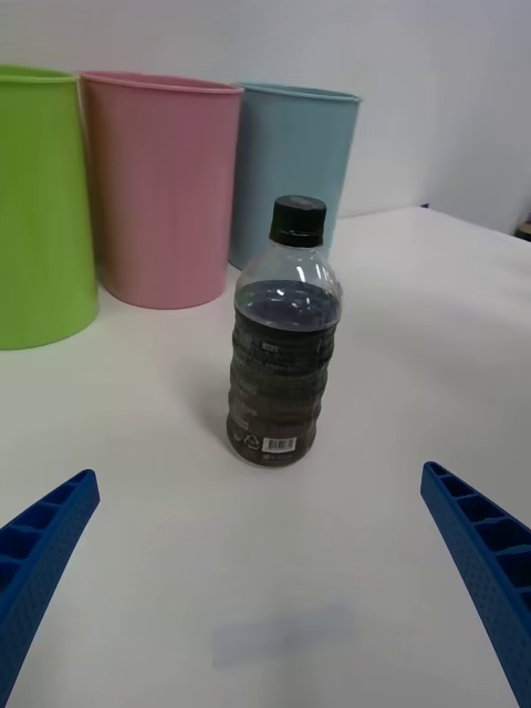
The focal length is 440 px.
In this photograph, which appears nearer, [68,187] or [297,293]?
[297,293]

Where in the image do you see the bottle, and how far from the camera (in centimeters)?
[284, 337], 25.5 centimeters

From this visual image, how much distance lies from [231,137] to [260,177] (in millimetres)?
90

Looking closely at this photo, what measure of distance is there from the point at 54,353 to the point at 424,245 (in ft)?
2.114

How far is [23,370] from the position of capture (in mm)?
389

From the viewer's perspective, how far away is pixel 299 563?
0.844 feet

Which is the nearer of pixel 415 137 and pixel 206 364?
pixel 206 364

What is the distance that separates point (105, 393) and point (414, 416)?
0.269 m

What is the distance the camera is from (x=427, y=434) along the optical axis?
36.3 centimetres

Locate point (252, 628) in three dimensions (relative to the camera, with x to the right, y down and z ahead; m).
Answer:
(-0.006, 0.142, 0.225)

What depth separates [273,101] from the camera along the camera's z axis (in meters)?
0.472

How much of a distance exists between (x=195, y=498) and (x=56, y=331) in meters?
0.235

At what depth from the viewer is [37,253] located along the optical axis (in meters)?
0.374

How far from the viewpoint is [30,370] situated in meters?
0.390

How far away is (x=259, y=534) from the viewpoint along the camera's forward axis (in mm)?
271

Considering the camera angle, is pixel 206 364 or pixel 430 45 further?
pixel 430 45

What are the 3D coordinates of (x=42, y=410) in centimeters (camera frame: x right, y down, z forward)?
(-17.9, 4.4, 34.9)

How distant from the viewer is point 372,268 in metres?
0.663
